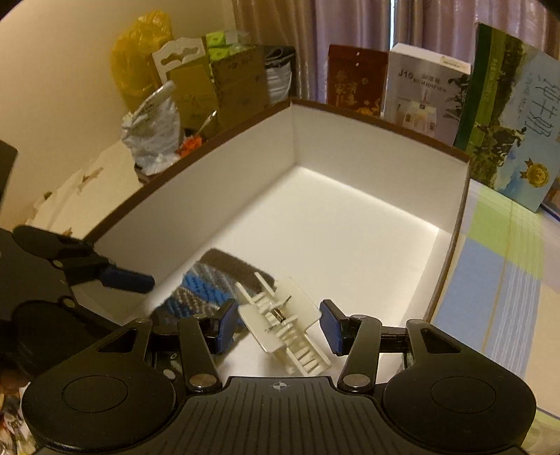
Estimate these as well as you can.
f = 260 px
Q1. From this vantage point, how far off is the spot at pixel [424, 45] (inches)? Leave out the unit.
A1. 31.7

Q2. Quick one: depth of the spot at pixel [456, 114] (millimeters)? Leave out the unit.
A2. 301

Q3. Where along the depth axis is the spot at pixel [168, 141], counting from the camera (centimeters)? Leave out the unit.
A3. 90.0

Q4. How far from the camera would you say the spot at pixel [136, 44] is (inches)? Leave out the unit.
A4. 32.9

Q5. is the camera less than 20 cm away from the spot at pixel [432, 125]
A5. No

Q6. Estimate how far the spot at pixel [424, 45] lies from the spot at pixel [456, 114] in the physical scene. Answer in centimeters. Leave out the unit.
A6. 94.7

